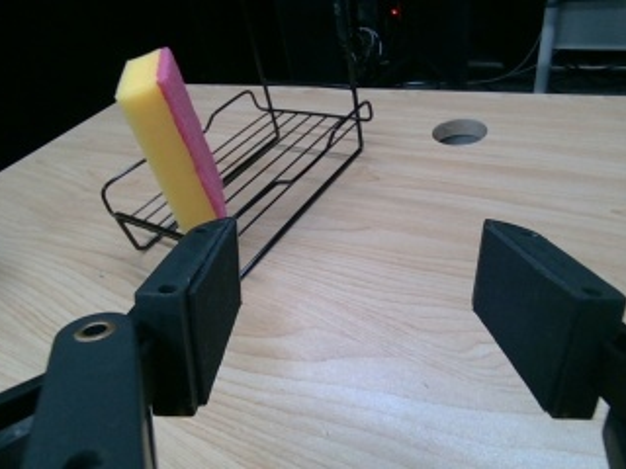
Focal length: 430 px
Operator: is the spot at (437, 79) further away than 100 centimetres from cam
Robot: Yes.
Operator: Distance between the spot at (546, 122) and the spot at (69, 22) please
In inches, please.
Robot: Approximately 40.5 inches.
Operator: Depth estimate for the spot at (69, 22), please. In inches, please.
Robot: Approximately 37.9 inches.
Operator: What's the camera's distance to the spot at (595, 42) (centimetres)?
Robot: Approximately 134.7 centimetres.
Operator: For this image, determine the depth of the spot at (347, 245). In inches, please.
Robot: Approximately 12.3 inches.
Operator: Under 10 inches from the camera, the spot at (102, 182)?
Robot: No.
